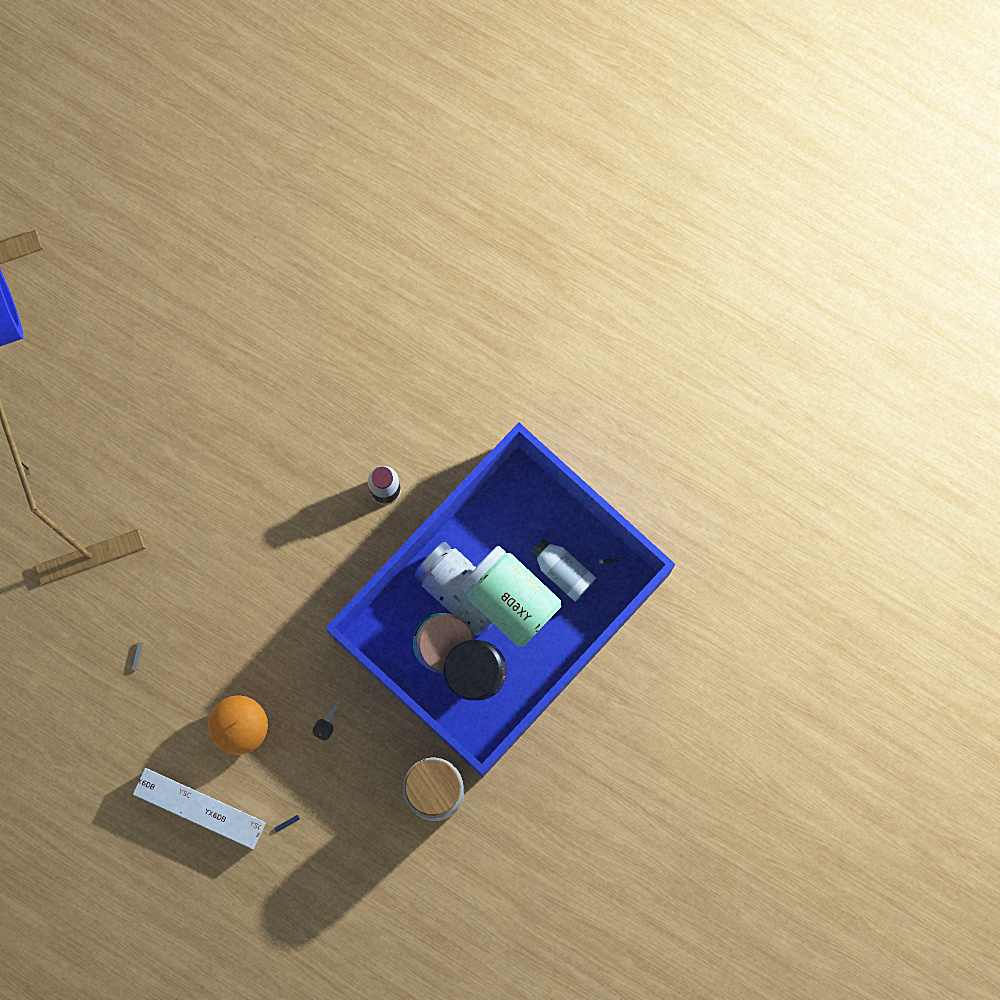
### How far off is the jar at pixel (447,582) from whoever took this picture (meters)? Format: JSON
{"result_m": 3.45}

### Estimate the camera's range to the spot at (723,321). [meters] Format: JSON
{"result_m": 3.59}

### Need depth of the bottle at pixel (384,485) from the camera. [meters] Format: JSON
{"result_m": 3.44}

### What's the length of the vector from the jar at pixel (447,582) to the can at pixel (439,639) (meters)? Format: JSON
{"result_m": 0.08}

### Guess how far the can at pixel (439,639) is from the lens. [meters] Format: JSON
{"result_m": 3.43}

